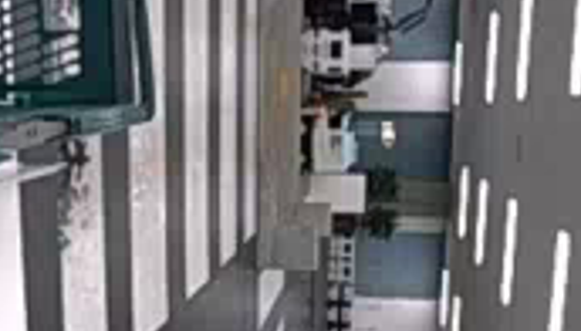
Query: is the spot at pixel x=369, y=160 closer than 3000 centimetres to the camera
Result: Yep.
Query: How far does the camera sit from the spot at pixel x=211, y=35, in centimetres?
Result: Somewhere near 467 centimetres.
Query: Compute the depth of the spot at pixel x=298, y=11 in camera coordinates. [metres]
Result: About 8.06 metres from the camera.
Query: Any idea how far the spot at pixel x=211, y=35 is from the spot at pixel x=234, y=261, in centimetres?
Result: Approximately 181 centimetres.
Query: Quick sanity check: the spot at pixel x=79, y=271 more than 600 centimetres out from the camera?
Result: Nope.
